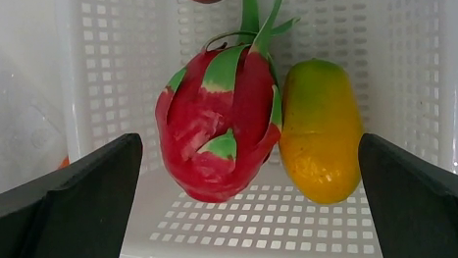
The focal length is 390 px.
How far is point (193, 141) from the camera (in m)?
0.262
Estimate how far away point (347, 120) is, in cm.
27.5
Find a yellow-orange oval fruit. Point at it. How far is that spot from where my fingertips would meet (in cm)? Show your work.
Where the fingertips would meet: at (248, 143), depth ≈ 14.9 cm
Yellow-orange oval fruit: at (322, 132), depth ≈ 27.0 cm
Ahead = object depth − fingertip depth = 27.0 − 14.9 = 12.1 cm
Right of the fingertips ≈ 5.0 cm
Down from the fingertips ≈ 0.8 cm
Distance = √(ahead² + right² + down²) = √(12.1² + 5.0² + 0.8²) = 13.1 cm
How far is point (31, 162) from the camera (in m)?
0.417
